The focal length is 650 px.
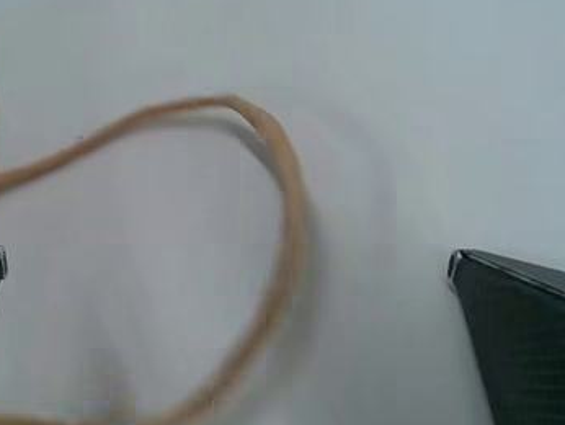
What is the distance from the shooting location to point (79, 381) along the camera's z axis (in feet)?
0.400

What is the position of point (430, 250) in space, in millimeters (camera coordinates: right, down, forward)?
(24, 6, 114)

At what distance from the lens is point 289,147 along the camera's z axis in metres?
0.129

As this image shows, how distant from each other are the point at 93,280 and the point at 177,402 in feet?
0.123

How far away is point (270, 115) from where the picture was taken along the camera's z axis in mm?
134

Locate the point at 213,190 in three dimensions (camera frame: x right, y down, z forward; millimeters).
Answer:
(-15, -5, 134)

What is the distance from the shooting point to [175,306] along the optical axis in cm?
12.2

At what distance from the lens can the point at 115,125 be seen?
0.158 meters

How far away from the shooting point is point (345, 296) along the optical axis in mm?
114

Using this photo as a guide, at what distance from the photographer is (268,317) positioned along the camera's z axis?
115 mm

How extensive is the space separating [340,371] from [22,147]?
0.371ft

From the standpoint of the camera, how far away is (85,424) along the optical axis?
0.380 ft

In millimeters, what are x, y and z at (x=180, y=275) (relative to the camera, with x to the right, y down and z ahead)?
(-20, 12, 126)

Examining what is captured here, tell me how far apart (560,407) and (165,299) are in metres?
0.071

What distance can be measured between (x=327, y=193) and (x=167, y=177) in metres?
0.038

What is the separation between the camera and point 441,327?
107 millimetres
